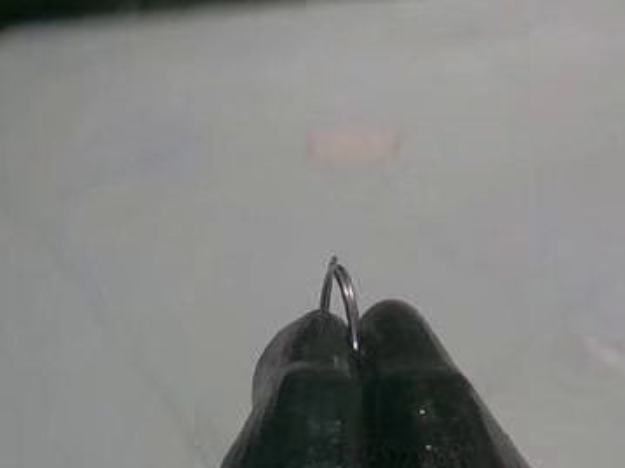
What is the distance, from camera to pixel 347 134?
0.406 metres

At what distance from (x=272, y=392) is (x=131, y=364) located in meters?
0.171

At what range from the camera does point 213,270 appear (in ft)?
0.930

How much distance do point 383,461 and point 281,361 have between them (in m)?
0.020

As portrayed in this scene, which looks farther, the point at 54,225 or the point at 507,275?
the point at 54,225

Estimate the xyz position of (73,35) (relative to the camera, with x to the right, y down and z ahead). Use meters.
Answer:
(-0.268, -0.221, 0.814)

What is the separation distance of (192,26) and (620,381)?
28.08 inches

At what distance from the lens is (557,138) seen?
14.53 inches

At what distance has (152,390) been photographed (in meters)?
0.220

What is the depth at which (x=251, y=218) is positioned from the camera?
0.324 metres

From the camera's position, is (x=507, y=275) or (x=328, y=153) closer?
(x=507, y=275)

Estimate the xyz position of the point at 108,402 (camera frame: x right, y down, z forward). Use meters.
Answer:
(-0.063, 0.052, 0.216)

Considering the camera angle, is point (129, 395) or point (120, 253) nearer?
point (129, 395)

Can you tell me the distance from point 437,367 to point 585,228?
0.749 ft

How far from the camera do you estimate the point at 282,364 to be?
80 millimetres

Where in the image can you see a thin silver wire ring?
[342, 300]

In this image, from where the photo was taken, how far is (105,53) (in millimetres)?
777

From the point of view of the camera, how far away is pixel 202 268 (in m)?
0.286
